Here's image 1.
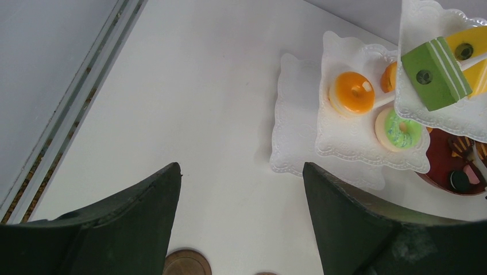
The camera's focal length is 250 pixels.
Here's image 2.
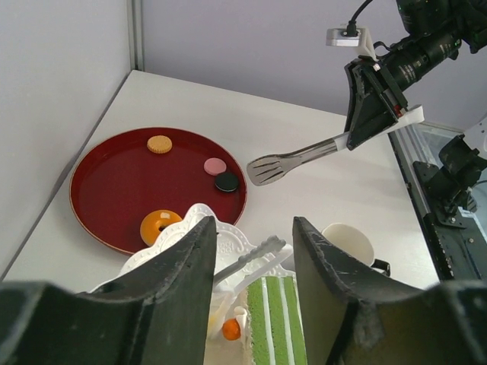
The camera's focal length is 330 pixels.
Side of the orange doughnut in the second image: left.
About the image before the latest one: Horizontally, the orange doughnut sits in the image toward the right.
